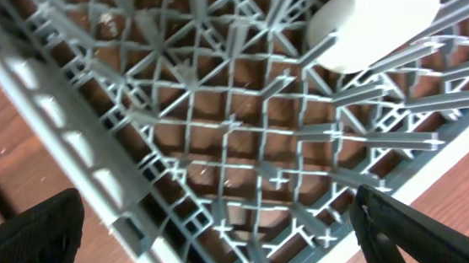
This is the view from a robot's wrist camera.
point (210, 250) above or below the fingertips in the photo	Below.
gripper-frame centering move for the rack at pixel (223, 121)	1.1cm right / 5.6cm down.
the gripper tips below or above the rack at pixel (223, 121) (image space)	Below.
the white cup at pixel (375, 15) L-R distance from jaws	11.5cm right.
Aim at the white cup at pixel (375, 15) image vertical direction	Up.
